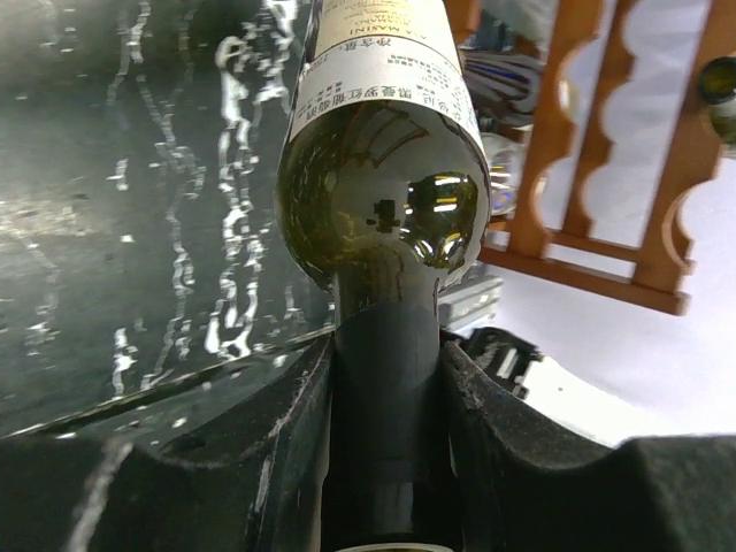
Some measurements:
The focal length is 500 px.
Query: is the point at (51,290) closer than 40 cm to the camera
(a) Yes
(b) No
Result: a
Query: How far is the point at (198,105) from where the picture was taken?
(a) 18.4 cm
(b) 29.0 cm
(c) 11.7 cm
(d) 45.6 cm
Result: b
Query: How far back from the lens is the point at (422,368)?
(a) 5.8 cm
(b) 2.8 cm
(c) 11.8 cm
(d) 1.4 cm
Result: c
Query: Looking at this photo, what's the depth of the point at (351,113)?
(a) 24.0 cm
(b) 14.6 cm
Result: b
